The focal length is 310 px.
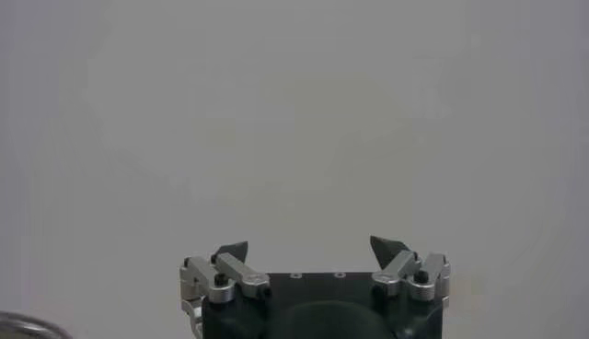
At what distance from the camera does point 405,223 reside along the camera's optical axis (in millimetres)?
371

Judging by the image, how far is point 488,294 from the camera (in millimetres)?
388

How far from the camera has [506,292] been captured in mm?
389

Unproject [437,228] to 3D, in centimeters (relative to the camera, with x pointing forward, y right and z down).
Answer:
(37.4, 17.2, 6.8)

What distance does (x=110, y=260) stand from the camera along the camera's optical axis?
1.165 ft

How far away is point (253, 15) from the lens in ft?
1.07

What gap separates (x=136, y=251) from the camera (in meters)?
0.35

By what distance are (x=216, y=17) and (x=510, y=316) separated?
0.51 m

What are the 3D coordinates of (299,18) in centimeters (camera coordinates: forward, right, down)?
(33.0, 0.2, -16.7)

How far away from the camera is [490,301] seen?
0.39 m

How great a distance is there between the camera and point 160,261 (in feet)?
1.18

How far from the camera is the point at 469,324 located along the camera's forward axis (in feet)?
1.29

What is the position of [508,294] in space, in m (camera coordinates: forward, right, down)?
(0.389, 0.271, 0.156)
